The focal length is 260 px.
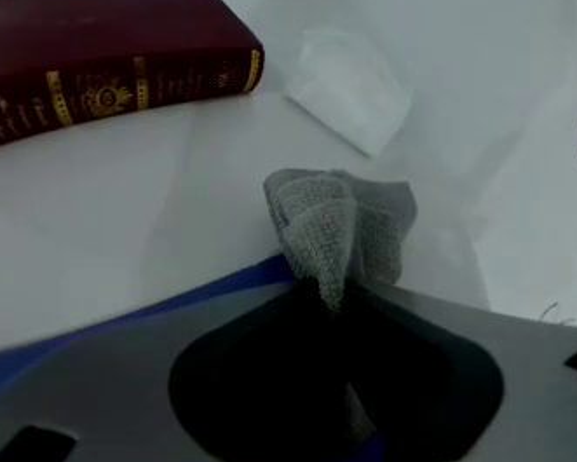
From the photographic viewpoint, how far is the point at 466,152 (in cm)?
36.1

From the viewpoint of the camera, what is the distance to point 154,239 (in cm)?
13.1

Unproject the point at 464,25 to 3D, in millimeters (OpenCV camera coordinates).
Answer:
(220, -244, 214)

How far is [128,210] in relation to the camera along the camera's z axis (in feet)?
0.433

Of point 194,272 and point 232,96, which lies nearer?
point 194,272

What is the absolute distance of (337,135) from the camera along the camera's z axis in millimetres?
204

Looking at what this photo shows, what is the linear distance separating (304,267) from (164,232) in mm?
75

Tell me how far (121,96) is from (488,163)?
48.8 cm

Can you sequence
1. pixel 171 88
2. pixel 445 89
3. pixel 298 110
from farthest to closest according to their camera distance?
pixel 445 89, pixel 298 110, pixel 171 88

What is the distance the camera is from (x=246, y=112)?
0.185 m

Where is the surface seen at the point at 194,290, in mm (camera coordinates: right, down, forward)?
(-44, 29, 126)

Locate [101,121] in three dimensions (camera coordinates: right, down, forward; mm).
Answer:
(-123, -62, 145)

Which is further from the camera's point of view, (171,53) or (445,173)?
(445,173)

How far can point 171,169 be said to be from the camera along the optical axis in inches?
5.85

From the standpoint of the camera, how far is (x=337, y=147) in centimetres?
19.8

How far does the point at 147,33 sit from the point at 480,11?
36.2 centimetres

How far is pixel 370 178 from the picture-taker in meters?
0.193

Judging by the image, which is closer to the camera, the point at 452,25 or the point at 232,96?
the point at 232,96

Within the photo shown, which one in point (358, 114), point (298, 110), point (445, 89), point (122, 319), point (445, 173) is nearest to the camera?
point (122, 319)

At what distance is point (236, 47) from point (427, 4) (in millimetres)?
263

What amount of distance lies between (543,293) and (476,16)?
15.79 inches

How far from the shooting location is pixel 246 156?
6.65 inches

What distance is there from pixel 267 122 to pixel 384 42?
0.236m
